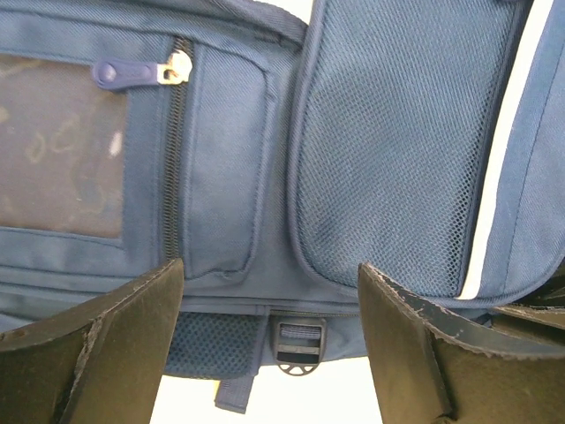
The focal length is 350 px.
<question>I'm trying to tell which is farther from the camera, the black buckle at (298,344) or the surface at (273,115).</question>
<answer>the black buckle at (298,344)</answer>
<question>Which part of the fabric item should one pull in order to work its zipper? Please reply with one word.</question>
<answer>Tab</answer>
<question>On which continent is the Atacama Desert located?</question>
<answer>The Atacama Desert is located in South America.</answer>
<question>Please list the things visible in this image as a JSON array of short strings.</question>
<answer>["blue fabric bag-like item", "zipper with pull tab", "clear plastic window", "mesh panel", "white stripe", "strap buckle", "gripper fingers", "white surface"]</answer>
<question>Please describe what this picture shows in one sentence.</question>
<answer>Two dark gripper fingers are positioned over a blue fabric bag-like item with a zipper, a clear plastic window, mesh panels and a strap buckle, lying on a white surface.</answer>
